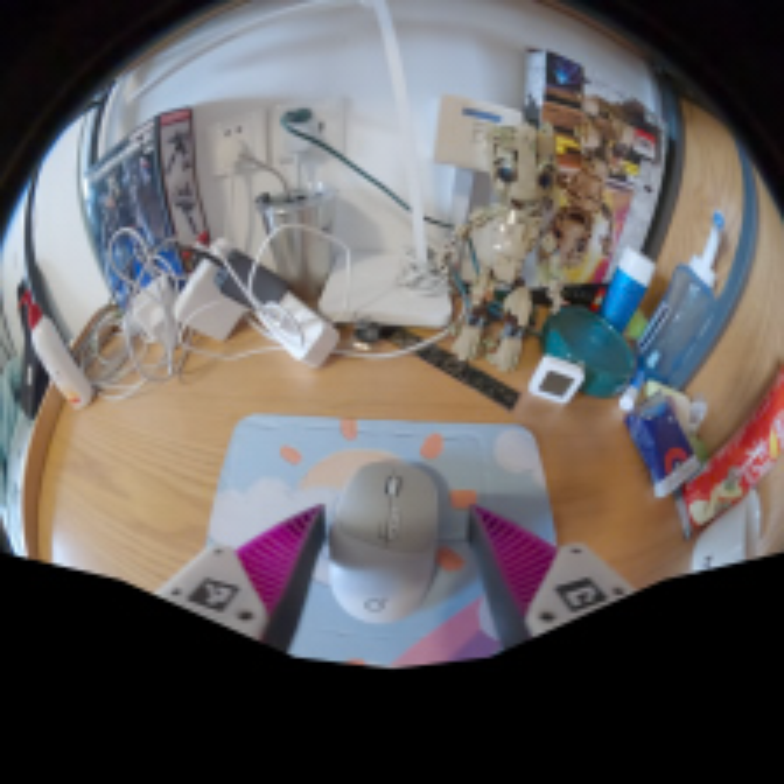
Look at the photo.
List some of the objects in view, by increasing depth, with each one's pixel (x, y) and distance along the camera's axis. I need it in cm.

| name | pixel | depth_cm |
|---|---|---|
| gray computer mouse | [383, 533] | 15.4 |
| robot model figure | [519, 155] | 18.7 |
| blue mouse pad | [274, 467] | 23.0 |
| white glue bottle | [631, 278] | 26.4 |
| small white square clock | [554, 379] | 26.4 |
| white power strip | [316, 341] | 26.7 |
| teal plastic cup | [579, 334] | 29.8 |
| black ruler | [439, 358] | 31.1 |

